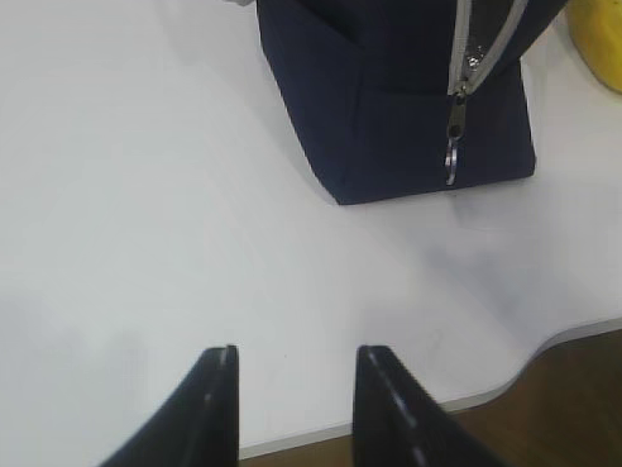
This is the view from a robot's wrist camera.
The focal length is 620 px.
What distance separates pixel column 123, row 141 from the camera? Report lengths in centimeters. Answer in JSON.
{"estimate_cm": 47}
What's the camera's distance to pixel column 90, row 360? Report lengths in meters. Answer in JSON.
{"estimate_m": 0.36}
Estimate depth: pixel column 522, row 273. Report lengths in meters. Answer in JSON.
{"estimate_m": 0.40}
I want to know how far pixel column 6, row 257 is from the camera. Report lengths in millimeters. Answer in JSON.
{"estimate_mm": 409}
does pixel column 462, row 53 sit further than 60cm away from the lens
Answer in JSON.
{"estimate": false}
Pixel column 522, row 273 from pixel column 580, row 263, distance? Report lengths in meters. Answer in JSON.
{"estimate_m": 0.04}
